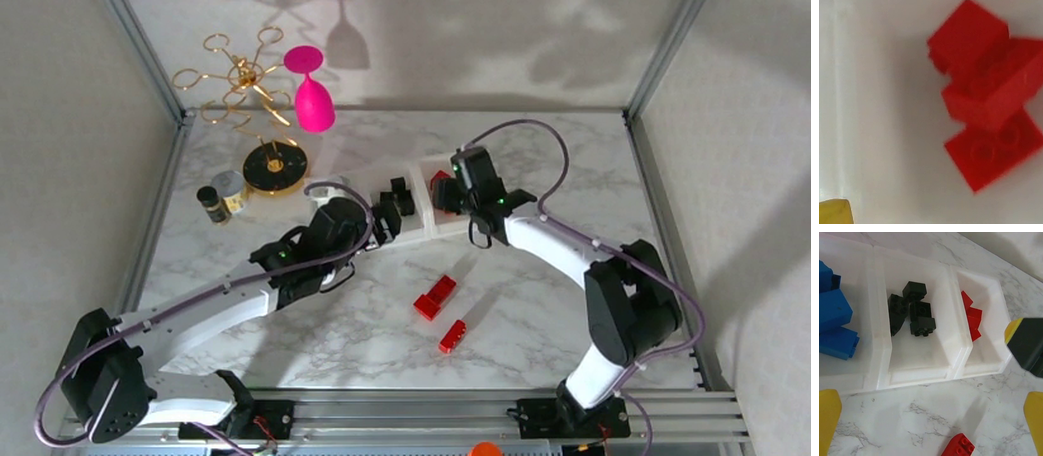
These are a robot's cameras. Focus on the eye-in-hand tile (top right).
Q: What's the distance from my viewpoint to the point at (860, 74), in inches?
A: Approx. 6.8 in.
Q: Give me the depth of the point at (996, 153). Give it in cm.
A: Approx. 19.3 cm.
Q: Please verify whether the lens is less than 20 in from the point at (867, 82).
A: Yep.
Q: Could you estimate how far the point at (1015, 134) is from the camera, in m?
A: Approx. 0.193 m.
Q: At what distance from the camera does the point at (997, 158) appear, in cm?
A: Approx. 19.2 cm.
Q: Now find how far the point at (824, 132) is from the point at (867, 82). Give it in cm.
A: Approx. 3.4 cm.
